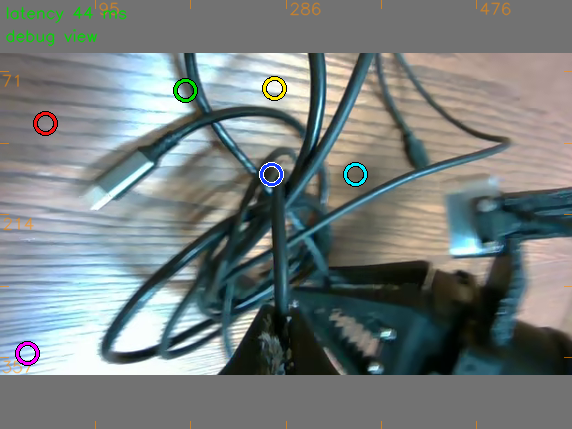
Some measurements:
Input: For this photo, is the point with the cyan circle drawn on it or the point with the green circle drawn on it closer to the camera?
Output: the point with the green circle drawn on it
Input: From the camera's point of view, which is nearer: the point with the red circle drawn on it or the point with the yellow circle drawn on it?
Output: the point with the red circle drawn on it
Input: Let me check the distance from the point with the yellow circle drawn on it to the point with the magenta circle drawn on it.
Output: about 181 mm
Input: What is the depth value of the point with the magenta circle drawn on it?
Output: about 142 mm
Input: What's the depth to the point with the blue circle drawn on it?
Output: about 174 mm
